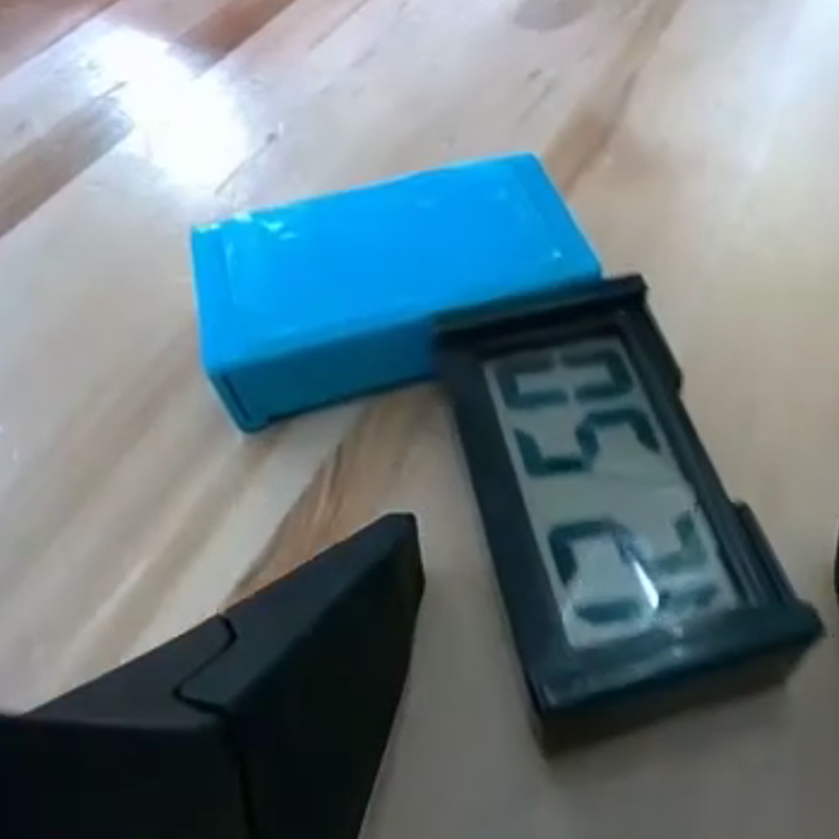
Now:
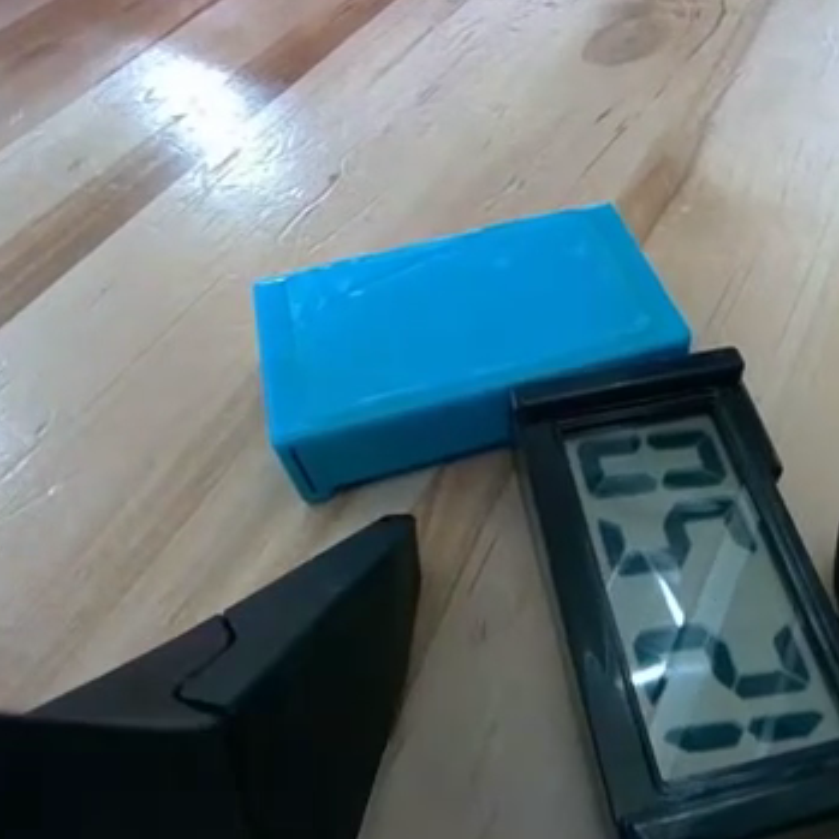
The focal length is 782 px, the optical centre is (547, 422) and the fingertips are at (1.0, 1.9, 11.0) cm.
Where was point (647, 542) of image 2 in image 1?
[559, 448]
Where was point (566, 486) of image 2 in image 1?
[485, 404]
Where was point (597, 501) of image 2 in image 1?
[513, 414]
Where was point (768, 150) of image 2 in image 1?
[689, 105]
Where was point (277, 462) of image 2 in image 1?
[213, 392]
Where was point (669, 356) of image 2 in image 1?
[580, 284]
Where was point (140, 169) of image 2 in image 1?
[84, 131]
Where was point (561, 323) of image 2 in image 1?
[484, 258]
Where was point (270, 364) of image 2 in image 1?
[206, 300]
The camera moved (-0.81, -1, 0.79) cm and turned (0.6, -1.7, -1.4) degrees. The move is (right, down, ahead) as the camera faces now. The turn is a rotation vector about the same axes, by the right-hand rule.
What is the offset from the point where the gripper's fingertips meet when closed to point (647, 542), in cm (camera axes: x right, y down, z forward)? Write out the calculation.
Match in image 1: (559, 448)
Lens distortion: small
With the camera's turn undone = (559, 448) rotated by (-0.6, 1.7, 1.4) degrees = (581, 457)
Parallax in y = 457 - 542 = -85 px
Pixels from centre = 457 - 422 = 35 px
Depth = (focal length * move down - pixels from centre * move ahead) / parallax = (782 * (-1) - 35 * 0.79) / (-85) = (-782 - 27.65) / (-85) = -809.65 / (-85) = 9.5 cm
Right of the camera = (x - centre x) * depth / focal length = (647 - 547) * 9.5 / 782 = 1.2 cm
Down from the camera = (y - centre y) * depth / focal length = (542 - 422) * 9.5 / 782 = 1.5 cm
From the fingertips = (right, down, depth) - fingertips = (1.2, 1.5, 9.5) - (1.0, 1.9, 11.0) = (0.2, -0.4, -1.5) cm
Between the fingers? yes
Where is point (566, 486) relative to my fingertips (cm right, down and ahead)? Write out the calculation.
Match in image 1: (485, 404)
Lens distortion: small
With the camera's turn undone = (485, 404) rotated by (-0.6, 1.7, 1.4) degrees = (509, 411)
Parallax in y = 411 - 486 = -75 px
Pixels from centre = 411 - 422 = -11 px
Depth = (focal length * move down - pixels from centre * move ahead) / parallax = (782 * (-1) - (-11) * 0.79) / (-75) = (-782 - (-8.69)) / (-75) = -773.31 / (-75) = 10.3 cm
Right of the camera = (x - centre x) * depth / focal length = (566 - 547) * 10.3 / 782 = 0.3 cm
Down from the camera = (y - centre y) * depth / focal length = (486 - 422) * 10.3 / 782 = 0.8 cm
From the fingertips = (right, down, depth) - fingertips = (0.3, 0.8, 10.3) - (1.0, 1.9, 11.0) = (-0.7, -1.1, -0.7) cm
Between the fingers? maybe
